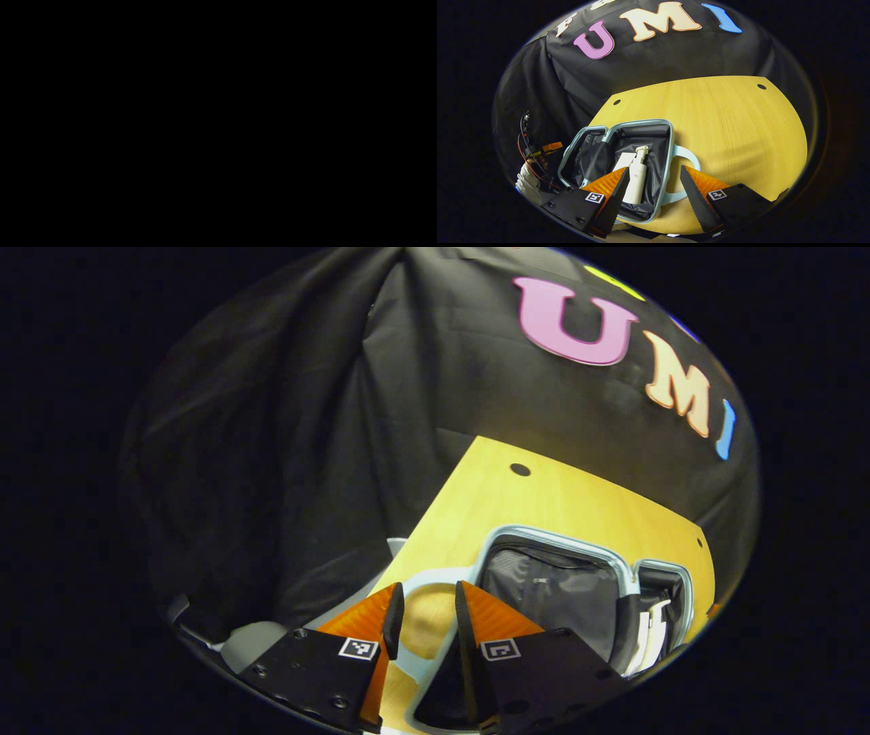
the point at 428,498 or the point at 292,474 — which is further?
the point at 428,498

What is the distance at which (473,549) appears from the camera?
0.993 feet

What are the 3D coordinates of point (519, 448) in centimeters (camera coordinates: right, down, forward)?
(26.0, -16.1, 60.5)

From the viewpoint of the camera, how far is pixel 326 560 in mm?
667

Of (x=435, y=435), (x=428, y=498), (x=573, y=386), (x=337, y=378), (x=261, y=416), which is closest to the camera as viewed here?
(x=261, y=416)

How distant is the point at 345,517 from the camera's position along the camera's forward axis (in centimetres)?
69.0

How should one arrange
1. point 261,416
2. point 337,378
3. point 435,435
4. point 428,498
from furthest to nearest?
point 428,498
point 435,435
point 337,378
point 261,416

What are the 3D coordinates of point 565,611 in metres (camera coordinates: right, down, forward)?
(0.158, 0.157, 0.190)

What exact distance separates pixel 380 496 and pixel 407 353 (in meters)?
0.578

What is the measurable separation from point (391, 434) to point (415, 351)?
0.312 metres

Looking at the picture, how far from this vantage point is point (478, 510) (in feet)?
1.213

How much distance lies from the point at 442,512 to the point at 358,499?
1.478 feet

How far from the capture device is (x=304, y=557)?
1.918 feet

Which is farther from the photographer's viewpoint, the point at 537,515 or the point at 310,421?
the point at 310,421

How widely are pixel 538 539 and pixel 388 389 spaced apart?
59.4 cm

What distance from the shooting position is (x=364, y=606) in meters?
0.101

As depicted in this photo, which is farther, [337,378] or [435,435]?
[435,435]

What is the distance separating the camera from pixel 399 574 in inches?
10.15

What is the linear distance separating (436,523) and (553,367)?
515 mm

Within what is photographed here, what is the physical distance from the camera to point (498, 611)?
9.4 cm

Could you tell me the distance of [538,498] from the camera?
422mm

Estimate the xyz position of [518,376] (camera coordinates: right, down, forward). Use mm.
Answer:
(217, -349, 457)

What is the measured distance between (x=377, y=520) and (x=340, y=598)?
1.432 ft
